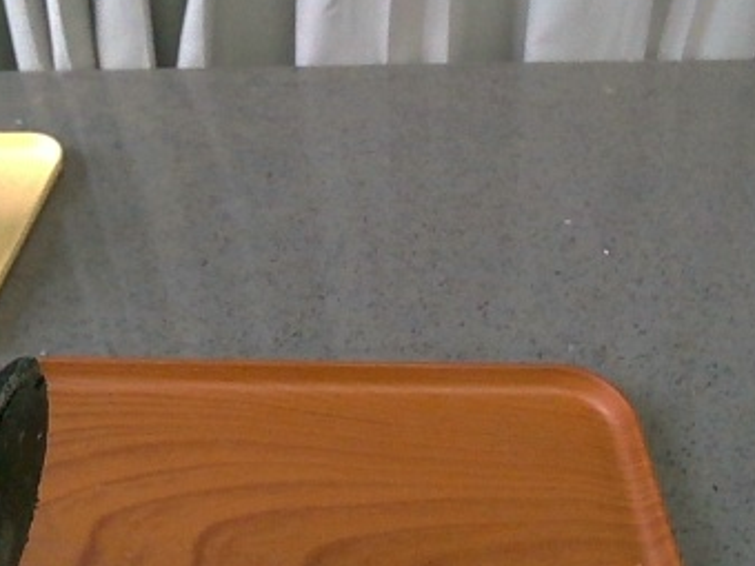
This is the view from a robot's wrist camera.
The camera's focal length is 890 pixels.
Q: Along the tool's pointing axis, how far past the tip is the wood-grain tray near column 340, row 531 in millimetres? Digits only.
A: 165
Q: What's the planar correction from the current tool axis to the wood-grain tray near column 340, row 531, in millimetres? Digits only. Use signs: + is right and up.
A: [-9, -231]
